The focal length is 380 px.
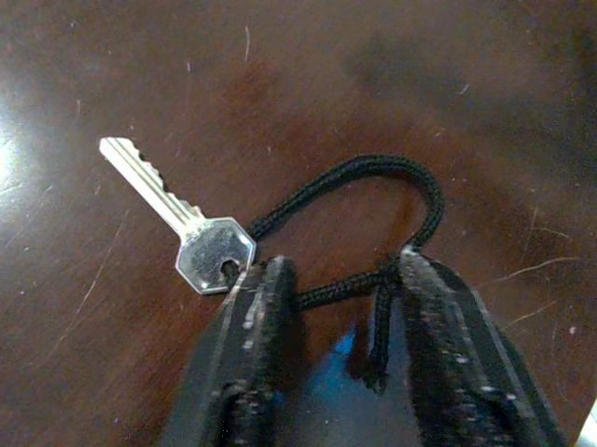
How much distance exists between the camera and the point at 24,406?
0.096 metres

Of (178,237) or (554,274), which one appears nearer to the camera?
(178,237)

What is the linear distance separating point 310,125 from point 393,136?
3.1cm

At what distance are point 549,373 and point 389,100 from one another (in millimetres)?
114

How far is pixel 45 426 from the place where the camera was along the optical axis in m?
0.097

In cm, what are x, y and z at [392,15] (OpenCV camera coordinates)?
(3.6, -8.2, 15.1)

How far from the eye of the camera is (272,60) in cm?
13.2

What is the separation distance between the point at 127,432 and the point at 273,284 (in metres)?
0.058

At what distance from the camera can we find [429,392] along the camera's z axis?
0.250 feet

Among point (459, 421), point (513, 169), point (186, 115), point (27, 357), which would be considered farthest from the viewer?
point (513, 169)

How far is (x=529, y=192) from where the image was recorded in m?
0.149

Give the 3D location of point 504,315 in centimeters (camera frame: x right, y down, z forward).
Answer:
(7.2, 3.4, 13.5)

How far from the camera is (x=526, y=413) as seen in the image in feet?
0.199

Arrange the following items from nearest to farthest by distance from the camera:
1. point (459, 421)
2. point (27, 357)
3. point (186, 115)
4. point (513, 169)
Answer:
point (459, 421)
point (27, 357)
point (186, 115)
point (513, 169)

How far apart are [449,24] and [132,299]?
159mm

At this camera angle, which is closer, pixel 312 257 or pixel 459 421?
pixel 459 421

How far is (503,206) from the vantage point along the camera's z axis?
144 mm

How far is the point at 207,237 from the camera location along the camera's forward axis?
113 mm

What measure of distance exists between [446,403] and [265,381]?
0.108ft

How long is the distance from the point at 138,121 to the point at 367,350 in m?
0.099

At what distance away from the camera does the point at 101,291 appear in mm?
105

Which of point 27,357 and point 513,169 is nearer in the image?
point 27,357

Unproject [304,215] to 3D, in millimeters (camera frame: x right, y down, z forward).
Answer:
(1, -2, 125)
